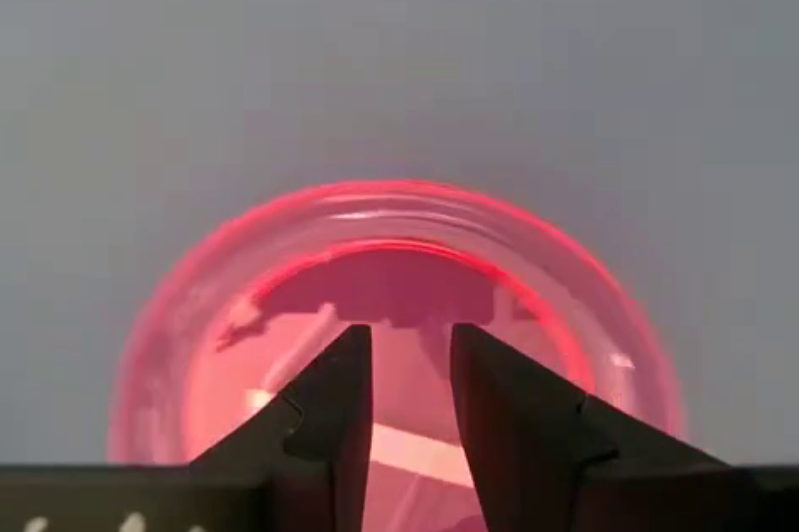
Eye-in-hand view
Input: Is the small translucent pink plate at column 394, row 286 less than 20 mm from where the fingers end?
Output: Nope
